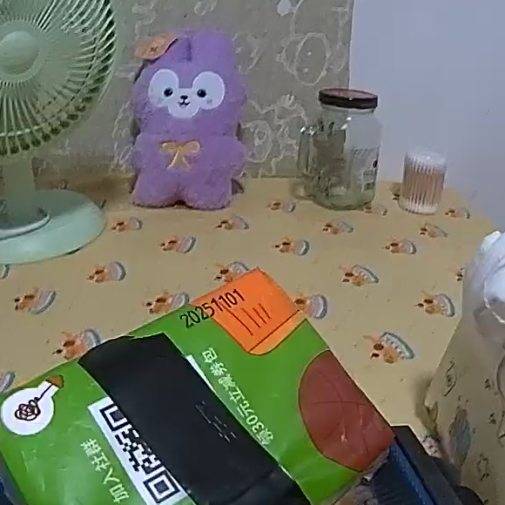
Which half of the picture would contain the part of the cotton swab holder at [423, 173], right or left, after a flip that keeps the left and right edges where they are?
right

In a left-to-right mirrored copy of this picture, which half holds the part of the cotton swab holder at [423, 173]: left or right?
left

